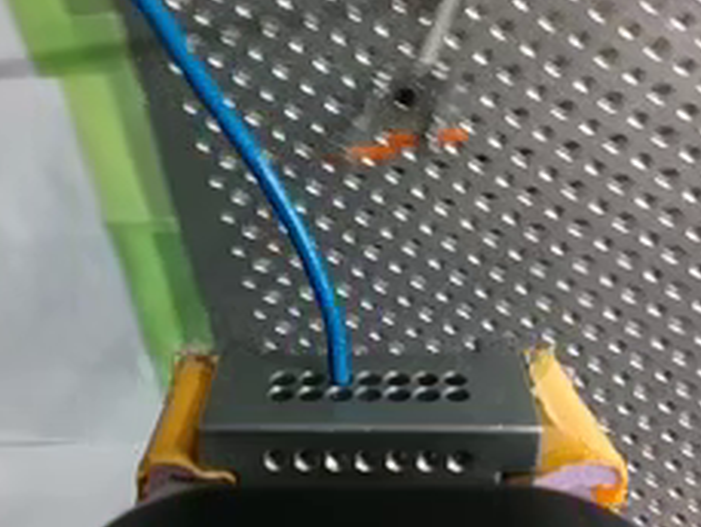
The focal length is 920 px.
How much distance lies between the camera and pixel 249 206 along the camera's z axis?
1.514 ft

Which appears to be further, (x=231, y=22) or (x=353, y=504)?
(x=231, y=22)

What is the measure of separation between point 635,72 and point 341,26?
5.02 inches

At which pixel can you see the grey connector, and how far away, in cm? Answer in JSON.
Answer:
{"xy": [371, 424], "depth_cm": 10.8}

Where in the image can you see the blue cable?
[231, 124]

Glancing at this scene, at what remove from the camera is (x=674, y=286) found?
44.2cm

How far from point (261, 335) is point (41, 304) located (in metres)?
0.13

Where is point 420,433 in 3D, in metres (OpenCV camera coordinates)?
(0.008, 0.020, 0.108)

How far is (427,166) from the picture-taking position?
43.1cm

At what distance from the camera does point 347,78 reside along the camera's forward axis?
1.368 feet

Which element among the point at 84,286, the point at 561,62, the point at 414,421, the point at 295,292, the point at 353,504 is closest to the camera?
the point at 353,504

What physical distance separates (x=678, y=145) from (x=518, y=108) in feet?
0.23

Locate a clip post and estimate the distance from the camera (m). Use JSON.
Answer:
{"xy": [408, 108], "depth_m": 0.419}

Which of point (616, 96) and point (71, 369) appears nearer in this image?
point (616, 96)

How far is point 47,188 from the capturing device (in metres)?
0.48

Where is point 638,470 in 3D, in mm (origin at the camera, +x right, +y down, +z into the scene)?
(156, 112, 500)

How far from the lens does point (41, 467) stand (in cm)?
61.1

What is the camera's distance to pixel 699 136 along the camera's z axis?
1.305ft

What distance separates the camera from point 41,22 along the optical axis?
1.419ft

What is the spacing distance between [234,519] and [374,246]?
38.2 cm
